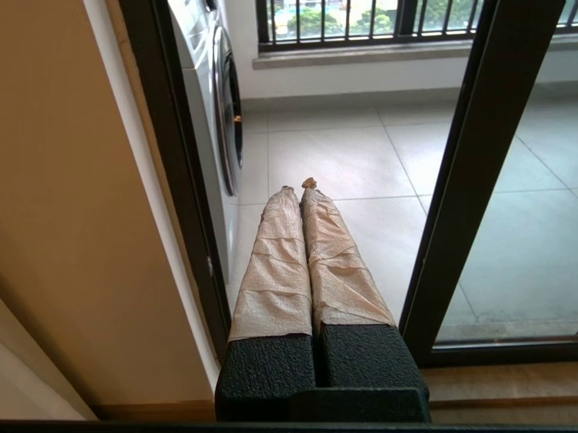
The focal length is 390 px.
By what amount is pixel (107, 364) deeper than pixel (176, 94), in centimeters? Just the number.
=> 29.9
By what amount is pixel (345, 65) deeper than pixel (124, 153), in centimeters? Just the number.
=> 184.0
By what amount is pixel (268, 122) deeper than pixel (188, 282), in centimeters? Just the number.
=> 147.9
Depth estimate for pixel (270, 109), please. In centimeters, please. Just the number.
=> 238.8
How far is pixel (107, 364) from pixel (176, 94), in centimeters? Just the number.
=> 62.8
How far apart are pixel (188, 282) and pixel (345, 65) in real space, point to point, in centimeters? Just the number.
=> 193.1
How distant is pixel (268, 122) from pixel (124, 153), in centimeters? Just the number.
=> 181.9
